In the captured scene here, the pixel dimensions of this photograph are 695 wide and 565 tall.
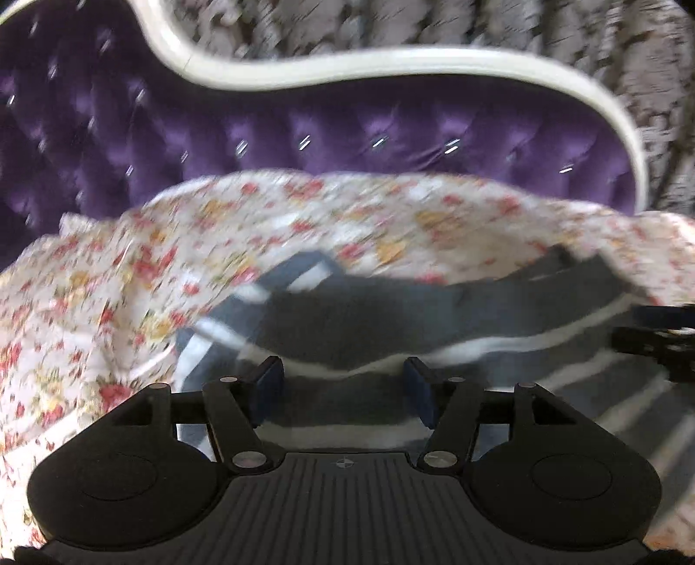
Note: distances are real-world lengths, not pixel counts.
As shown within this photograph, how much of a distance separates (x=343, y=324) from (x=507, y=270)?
6.05 inches

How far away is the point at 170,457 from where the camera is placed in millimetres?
55

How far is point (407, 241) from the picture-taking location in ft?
0.89

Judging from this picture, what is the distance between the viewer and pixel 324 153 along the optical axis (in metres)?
0.39

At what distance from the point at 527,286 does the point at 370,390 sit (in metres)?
0.16

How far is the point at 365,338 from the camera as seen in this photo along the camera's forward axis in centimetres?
17.6

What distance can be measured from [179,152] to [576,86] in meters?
0.58

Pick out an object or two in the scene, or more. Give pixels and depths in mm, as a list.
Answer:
- floral bedspread (130, 278): 228 mm
- purple tufted headboard (347, 125): 369 mm

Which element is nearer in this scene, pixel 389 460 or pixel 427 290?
pixel 389 460

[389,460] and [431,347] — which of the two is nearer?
[389,460]

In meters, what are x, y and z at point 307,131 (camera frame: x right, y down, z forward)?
(-0.045, -0.204, 0.379)

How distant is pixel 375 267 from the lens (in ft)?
0.81

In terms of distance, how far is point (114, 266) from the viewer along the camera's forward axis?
0.27 m

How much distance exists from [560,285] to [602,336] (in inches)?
2.40

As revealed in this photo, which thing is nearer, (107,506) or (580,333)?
(107,506)

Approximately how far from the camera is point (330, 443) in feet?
0.42

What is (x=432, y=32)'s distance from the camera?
1.050 feet

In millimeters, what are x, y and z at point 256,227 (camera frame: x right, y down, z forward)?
(-83, -60, 302)
